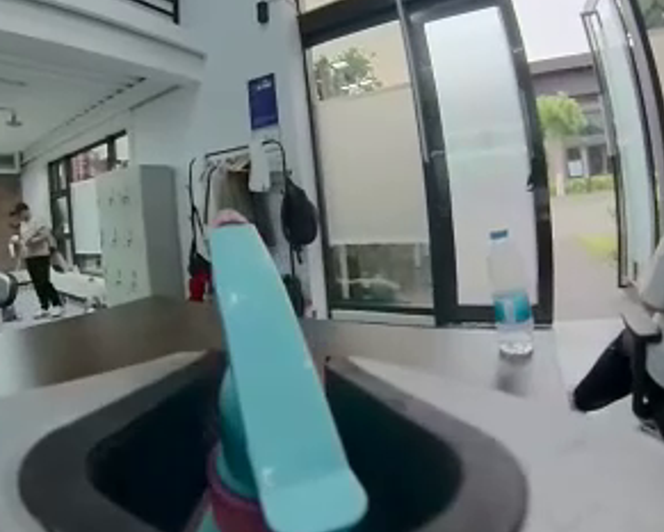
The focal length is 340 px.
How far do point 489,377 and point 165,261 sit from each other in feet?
10.617

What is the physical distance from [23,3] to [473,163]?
130.40 inches

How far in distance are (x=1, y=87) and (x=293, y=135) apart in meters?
3.215

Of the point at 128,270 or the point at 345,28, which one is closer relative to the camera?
the point at 345,28

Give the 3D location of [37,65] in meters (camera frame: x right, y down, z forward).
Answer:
(-2.707, -1.742, 2.123)

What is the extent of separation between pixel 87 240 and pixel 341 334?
17.965ft

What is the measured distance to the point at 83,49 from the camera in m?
1.738

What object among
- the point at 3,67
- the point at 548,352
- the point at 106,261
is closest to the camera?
the point at 548,352

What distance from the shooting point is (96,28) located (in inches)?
70.22

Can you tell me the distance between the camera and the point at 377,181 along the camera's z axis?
2665 mm

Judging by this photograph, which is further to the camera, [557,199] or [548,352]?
[557,199]

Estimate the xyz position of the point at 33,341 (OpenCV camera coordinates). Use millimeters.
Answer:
(-739, 232, 701)

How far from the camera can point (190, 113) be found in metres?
2.923

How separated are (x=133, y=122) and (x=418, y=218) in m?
3.289

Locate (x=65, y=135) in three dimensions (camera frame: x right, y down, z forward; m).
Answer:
(-4.028, -1.815, 4.020)

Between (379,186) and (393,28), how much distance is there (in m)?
1.268

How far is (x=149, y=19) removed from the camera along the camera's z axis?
210.7 cm

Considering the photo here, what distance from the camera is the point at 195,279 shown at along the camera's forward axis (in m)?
2.788

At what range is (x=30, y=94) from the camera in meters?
2.653

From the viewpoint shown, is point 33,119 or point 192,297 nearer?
point 192,297

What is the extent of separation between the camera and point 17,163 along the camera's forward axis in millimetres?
4724

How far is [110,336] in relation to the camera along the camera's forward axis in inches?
30.52

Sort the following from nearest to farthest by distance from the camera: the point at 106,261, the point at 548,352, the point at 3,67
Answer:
the point at 548,352
the point at 3,67
the point at 106,261
